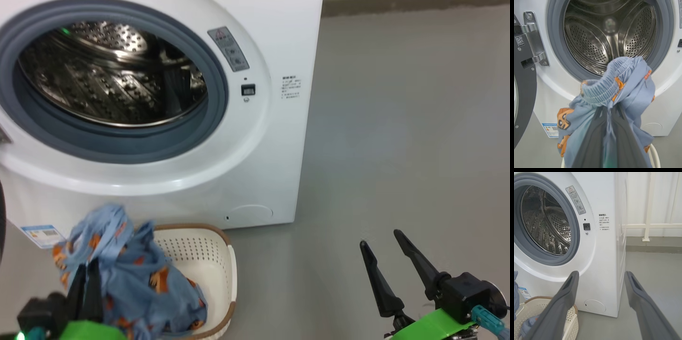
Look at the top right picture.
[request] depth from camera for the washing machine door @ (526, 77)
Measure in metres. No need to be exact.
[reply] 0.27 m
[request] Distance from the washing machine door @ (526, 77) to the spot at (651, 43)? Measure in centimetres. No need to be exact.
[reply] 34 cm
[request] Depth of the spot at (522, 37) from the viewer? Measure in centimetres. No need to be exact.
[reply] 25 cm
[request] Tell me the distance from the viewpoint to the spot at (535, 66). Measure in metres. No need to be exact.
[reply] 0.29 m
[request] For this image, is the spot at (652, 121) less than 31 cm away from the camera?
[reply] No
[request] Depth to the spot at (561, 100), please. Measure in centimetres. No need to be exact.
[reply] 39 cm
